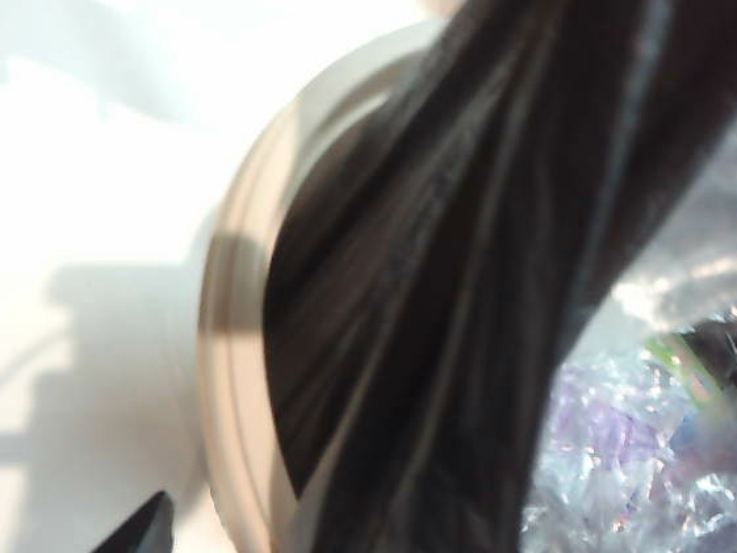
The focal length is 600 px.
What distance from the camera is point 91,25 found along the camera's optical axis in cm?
45.1

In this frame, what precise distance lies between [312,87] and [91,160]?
29.3 centimetres

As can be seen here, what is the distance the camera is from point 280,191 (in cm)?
15.6

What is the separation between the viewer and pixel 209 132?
0.453 meters

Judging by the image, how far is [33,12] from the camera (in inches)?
17.26

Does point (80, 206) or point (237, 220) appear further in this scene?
point (80, 206)

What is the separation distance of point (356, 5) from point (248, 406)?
507mm

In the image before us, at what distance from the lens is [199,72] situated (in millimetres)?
469

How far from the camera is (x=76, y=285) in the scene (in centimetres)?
37.9

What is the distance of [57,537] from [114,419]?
0.067 metres

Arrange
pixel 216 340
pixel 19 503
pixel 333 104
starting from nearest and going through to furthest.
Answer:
1. pixel 216 340
2. pixel 333 104
3. pixel 19 503

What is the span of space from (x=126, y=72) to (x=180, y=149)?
0.071m

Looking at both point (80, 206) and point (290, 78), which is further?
point (290, 78)

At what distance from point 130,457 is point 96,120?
233 millimetres

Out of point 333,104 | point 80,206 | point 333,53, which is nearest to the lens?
point 333,104

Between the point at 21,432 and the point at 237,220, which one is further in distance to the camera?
the point at 21,432

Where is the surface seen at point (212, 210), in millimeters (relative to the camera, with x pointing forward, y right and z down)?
(430, -112, -47)

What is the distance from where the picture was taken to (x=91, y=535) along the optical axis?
33.3 cm

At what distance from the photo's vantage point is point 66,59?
0.434 m

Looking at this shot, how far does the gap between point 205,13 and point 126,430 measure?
334 millimetres

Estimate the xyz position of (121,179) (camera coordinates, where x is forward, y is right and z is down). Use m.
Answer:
(0.415, -0.170, -0.067)

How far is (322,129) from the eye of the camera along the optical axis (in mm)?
170

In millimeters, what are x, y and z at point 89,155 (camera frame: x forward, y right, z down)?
(414, -190, -83)
